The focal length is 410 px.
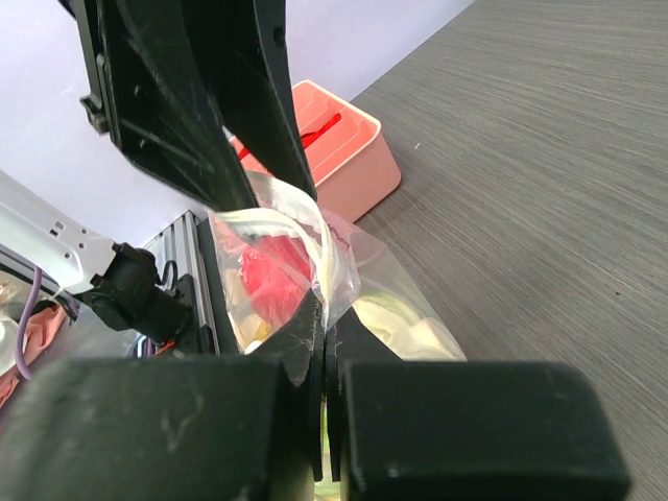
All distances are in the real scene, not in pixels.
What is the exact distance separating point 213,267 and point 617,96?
22.18 inches

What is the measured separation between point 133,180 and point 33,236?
0.366 metres

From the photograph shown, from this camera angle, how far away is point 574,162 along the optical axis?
39.3cm

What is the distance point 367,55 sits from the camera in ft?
2.518

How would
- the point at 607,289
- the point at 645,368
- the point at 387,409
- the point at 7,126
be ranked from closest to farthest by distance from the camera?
1. the point at 387,409
2. the point at 645,368
3. the point at 607,289
4. the point at 7,126

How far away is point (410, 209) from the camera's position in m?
0.475

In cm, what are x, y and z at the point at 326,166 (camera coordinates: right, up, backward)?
(-1.2, 10.4, -50.9)

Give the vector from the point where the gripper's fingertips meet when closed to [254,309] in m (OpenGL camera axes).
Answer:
(-0.044, -0.016, -0.085)

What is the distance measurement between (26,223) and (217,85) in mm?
323

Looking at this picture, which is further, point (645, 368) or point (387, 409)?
point (645, 368)

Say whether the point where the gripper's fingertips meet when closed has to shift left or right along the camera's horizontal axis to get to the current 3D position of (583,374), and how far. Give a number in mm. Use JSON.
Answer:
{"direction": "right", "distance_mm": 175}

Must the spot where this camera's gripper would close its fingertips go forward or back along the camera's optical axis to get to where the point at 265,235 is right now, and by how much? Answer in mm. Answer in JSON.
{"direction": "forward", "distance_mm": 39}

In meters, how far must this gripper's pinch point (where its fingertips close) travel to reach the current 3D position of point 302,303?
0.025

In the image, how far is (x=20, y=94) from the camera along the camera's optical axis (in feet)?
2.048

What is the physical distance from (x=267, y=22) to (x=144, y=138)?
7.6 centimetres

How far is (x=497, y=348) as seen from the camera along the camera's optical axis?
1.064 ft

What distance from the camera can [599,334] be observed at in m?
0.291

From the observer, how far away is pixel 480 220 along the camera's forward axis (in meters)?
0.411

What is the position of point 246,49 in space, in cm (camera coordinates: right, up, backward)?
(-3.9, 8.8, -17.9)

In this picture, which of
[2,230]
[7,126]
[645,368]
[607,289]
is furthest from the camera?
[7,126]

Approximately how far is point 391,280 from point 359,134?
201 millimetres

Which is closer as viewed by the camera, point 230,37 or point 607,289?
point 230,37

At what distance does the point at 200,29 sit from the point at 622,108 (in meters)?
0.412

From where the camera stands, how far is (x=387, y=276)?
0.419 m

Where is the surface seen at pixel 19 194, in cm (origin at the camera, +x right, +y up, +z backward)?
(-31.5, 5.5, -40.3)

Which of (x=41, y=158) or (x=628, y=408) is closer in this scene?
(x=628, y=408)

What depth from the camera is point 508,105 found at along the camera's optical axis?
0.493m
